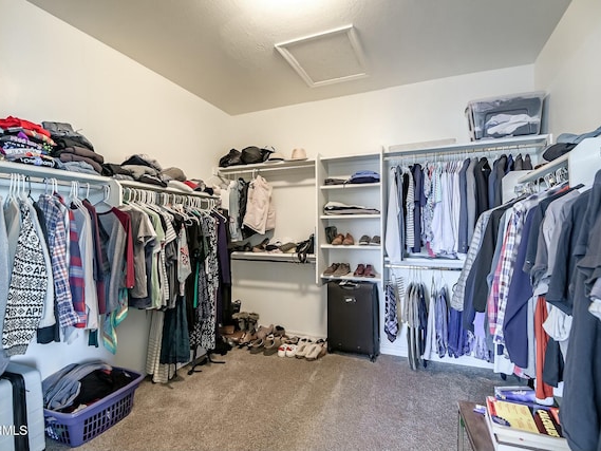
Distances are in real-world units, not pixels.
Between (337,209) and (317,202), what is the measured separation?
9.0 inches

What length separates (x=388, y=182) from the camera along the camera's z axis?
10.2 ft

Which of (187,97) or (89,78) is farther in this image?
(187,97)

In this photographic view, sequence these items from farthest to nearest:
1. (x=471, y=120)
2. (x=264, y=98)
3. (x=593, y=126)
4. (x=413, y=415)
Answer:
(x=264, y=98), (x=471, y=120), (x=413, y=415), (x=593, y=126)

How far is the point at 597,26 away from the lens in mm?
1669

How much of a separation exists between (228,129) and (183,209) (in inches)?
64.6

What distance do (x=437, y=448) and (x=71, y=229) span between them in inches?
95.3

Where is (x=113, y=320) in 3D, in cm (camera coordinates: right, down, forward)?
(-121, 61, 196)

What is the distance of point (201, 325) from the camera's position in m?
2.64

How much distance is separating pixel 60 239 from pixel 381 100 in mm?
2971

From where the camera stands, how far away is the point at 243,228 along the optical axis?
11.0 feet

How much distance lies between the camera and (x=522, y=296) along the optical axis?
1337mm

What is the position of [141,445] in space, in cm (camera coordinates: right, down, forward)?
(-92, 126, 174)

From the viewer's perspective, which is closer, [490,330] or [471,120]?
[490,330]

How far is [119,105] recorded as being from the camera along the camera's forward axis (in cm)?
244

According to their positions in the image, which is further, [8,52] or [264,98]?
[264,98]

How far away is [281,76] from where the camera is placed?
9.34 feet

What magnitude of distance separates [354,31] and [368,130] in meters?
1.16

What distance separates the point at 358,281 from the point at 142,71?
109 inches

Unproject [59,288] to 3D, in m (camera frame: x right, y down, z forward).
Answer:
(-1.29, 0.34, 1.60)

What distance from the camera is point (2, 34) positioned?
1738 mm

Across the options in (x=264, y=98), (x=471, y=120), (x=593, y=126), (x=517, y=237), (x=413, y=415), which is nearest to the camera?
(x=517, y=237)

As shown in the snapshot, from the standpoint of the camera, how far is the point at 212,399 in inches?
87.8
